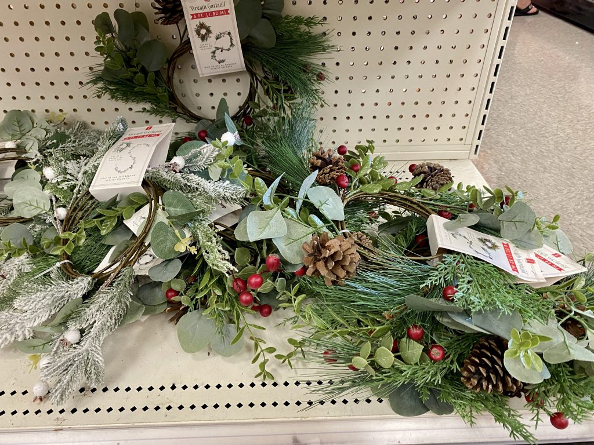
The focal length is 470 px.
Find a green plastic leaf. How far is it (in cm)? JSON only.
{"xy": [428, 305], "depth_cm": 47.4}
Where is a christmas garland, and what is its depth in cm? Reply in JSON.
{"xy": [261, 53], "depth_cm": 72.3}
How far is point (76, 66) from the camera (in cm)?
74.8
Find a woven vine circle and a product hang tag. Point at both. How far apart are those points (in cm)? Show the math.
Woven vine circle: pixel (130, 251), depth ~ 57.6 cm
Product hang tag: pixel (131, 161), depth ~ 59.8 cm
Difference in the image plane ~ 11.4 cm
Depth difference = 59.8 - 57.6 = 2.2 cm
Total distance = sqrt(difference in the image plane**2 + depth difference**2) = sqrt(11.4**2 + 2.2**2) = 11.6 cm
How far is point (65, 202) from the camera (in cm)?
61.1
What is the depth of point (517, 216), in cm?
53.8
